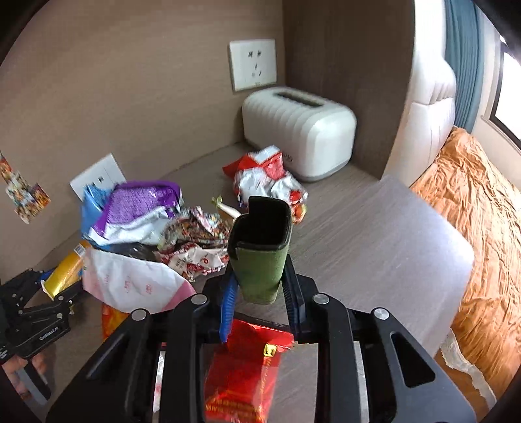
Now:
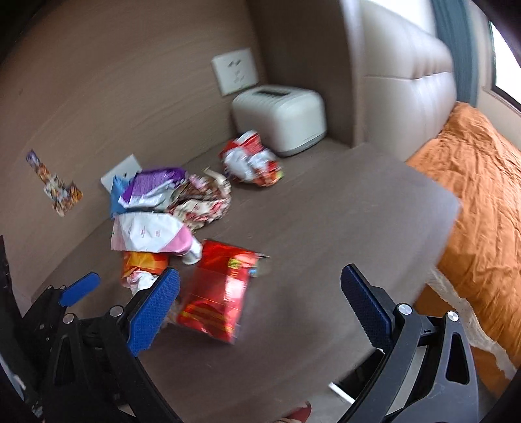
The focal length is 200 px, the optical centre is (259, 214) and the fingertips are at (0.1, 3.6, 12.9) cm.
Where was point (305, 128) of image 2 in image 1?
[336, 153]
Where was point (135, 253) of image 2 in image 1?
[119, 313]
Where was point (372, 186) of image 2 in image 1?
[402, 235]
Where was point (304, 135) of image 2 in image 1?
[334, 160]
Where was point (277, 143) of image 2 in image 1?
[301, 166]
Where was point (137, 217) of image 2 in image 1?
[118, 262]
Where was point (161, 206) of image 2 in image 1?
[148, 240]
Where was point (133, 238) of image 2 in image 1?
[114, 291]
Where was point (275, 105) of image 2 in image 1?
[308, 120]
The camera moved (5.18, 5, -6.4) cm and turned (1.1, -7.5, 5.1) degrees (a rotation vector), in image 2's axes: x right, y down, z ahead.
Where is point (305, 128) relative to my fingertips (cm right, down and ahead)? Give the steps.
Same point in image 1: (336, 153)
Lens distortion: small
With the camera's turn undone = (336, 153) rotated by (-1.1, 7.5, -5.1) degrees = (361, 145)
Parallax in x = 361 - 305 = 56 px
Pixels from centre = 361 - 259 = 102 px
Depth = (focal length * move right - pixels from centre * move ahead) / parallax = (200 * 5.18 - 102 * (-6.4)) / 56 = (1036 - (-652.8)) / 56 = 1688.8 / 56 = 30.2 cm
Right of the camera ≈ 7.5 cm
Down from the camera ≈ -14.1 cm
Offset = (right, down, depth) - fingertips = (7.5, -14.1, 30.2) - (0.1, 3.6, 12.9) = (7.4, -17.7, 17.3) cm
Between the fingers? no
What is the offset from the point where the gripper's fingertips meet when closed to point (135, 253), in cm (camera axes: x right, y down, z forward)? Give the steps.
Same point in image 1: (119, 313)
Lens distortion: too large to triangulate
Depth ≈ 20.0 cm
Right of the camera ≈ -14.6 cm
Down from the camera ≈ 4.6 cm
Offset = (right, down, depth) - fingertips = (-14.6, 4.6, 20.0) - (0.1, 3.6, 12.9) = (-14.7, 1.0, 7.1) cm
Between the fingers? no
